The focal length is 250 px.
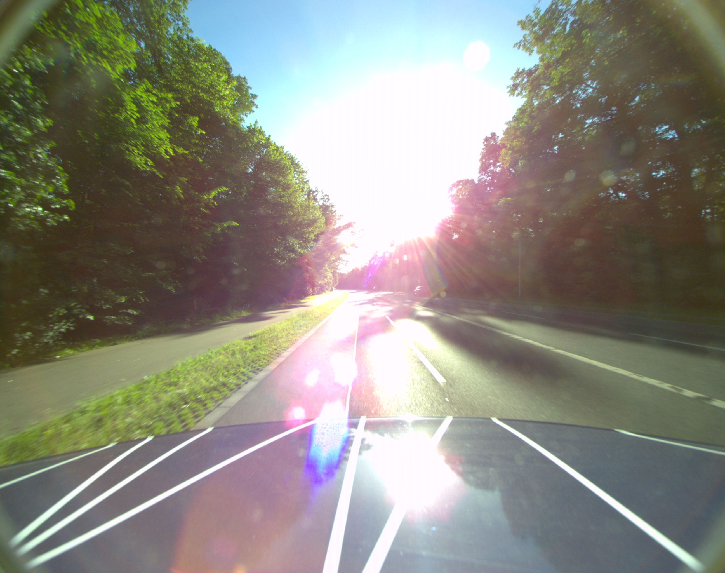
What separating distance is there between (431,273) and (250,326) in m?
45.4

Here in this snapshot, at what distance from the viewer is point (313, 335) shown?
30.5 feet

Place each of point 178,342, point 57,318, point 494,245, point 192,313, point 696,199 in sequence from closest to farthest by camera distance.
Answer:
point 57,318 < point 178,342 < point 192,313 < point 696,199 < point 494,245

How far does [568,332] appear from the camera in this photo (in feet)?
26.2

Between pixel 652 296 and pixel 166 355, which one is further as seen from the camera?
pixel 652 296

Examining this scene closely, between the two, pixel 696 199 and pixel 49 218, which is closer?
pixel 49 218

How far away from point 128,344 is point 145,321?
3720 mm

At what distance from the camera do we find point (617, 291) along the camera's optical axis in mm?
16311

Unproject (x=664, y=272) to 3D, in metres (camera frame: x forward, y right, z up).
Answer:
(15.60, 18.42, 1.04)

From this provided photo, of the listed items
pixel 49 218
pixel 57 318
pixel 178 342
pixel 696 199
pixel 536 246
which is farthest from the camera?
pixel 536 246

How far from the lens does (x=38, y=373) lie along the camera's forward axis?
5169 mm

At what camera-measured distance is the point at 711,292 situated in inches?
443

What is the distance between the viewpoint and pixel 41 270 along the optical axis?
5.85 metres

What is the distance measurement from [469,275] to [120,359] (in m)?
40.3

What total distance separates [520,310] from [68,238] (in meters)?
18.8

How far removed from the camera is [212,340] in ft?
27.9

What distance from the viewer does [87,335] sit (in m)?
7.94

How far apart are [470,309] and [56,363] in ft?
55.9

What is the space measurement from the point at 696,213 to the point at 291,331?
2361cm

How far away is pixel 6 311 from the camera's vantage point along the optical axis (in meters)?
5.28

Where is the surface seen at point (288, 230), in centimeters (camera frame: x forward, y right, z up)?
(1917, -566, 444)

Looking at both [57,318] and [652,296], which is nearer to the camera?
[57,318]

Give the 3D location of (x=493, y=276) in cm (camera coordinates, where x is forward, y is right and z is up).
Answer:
(3278, 1672, 168)
